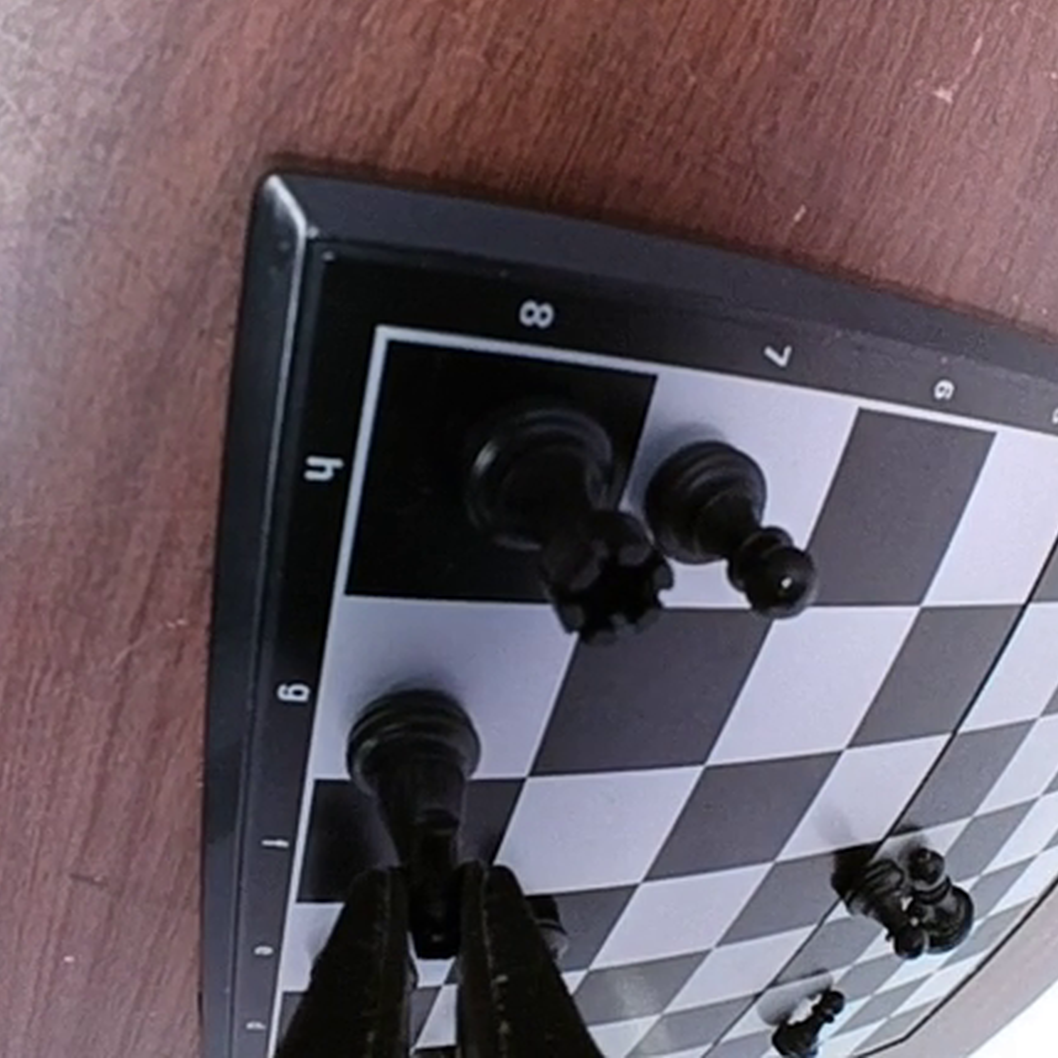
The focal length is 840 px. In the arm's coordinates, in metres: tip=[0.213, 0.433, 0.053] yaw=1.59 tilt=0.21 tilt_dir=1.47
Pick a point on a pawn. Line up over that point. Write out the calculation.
Pawn: at (706, 496)
Going straight down, the gripper lands at: (432, 908)
Offset right in the image: about 0.037 m
Offset up in the image: about 0.044 m
Image right, in the arm's axes = (cos(yaw), sin(yaw)) = (cos(1.59), sin(1.59)) = (-0.019, 1.000)
Image up, in the arm's axes = (-sin(yaw), cos(yaw)) = (-1.000, -0.019)
Move = offset right * image right + offset up * image up = 0.037 * (-0.019, 1.000) + 0.044 * (-1.000, -0.019) = (-0.045, 0.036) m
New position = tip + move = (0.213, 0.433) + (-0.045, 0.036) = (0.168, 0.469) m
Distance to move = sqrt((-0.045)^2 + 0.036^2) = 0.058 m
Lined up before moving (within 0.02 m)? 0.058 >= 0.02, so no
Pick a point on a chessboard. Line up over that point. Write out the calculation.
Chessboard: at (699, 768)
Going straight down, the gripper lands at: (432, 908)
Offset right in the image: about 0.049 m
Offset up in the image: about -0.012 m (as if seen from straight overhead; perspective puts the point's pixel above the landing spot)
Image right, in the arm's axes = (cos(yaw), sin(yaw)) = (cos(1.59), sin(1.59)) = (-0.019, 1.000)
Image up, in the arm's axes = (-sin(yaw), cos(yaw)) = (-1.000, -0.019)
Move = offset right * image right + offset up * image up = 0.049 * (-0.019, 1.000) + (-0.012) * (-1.000, -0.019) = (0.011, 0.049) m
New position = tip + move = (0.213, 0.433) + (0.011, 0.049) = (0.224, 0.482) m
Distance to move = sqrt(0.011^2 + 0.049^2) = 0.050 m
Lined up before moving (within 0.02 m)? 0.050 >= 0.02, so no
